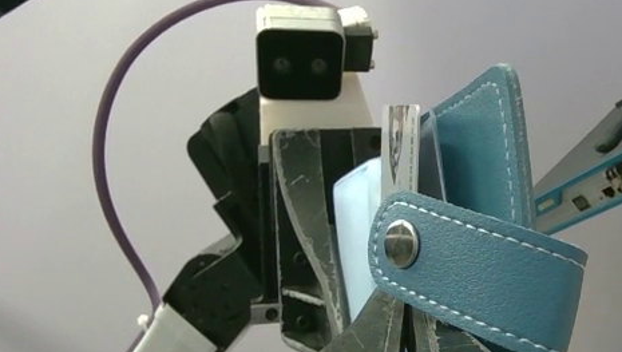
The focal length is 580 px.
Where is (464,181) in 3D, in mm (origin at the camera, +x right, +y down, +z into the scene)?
(35, 1, 129)

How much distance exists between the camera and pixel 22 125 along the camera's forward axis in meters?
0.801

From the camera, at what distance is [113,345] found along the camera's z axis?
76.9cm

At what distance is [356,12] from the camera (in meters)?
0.311

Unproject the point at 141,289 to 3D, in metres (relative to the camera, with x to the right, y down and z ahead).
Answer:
(-0.209, 0.144, 0.777)

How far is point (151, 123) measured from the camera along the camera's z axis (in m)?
0.799

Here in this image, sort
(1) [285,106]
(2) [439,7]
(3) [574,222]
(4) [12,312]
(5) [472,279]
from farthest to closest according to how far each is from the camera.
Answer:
(2) [439,7] > (4) [12,312] > (3) [574,222] > (1) [285,106] > (5) [472,279]

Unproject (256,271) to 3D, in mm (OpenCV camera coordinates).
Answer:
(-33, 60, 377)

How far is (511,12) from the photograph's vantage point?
0.826m

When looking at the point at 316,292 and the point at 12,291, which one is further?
the point at 12,291

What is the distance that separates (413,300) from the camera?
0.106m

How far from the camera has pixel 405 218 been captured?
11.0cm

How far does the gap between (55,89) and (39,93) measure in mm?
19

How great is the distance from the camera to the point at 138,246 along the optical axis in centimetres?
78.0

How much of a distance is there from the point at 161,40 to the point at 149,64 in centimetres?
3.5

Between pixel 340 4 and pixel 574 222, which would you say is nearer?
pixel 574 222

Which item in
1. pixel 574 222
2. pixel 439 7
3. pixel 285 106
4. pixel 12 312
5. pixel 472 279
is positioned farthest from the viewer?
pixel 439 7

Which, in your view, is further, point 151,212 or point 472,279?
point 151,212

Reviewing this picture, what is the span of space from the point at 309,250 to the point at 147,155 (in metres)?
0.587

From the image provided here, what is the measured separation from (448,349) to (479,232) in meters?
0.023

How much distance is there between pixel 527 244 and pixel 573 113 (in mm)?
797

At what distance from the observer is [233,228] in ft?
1.240
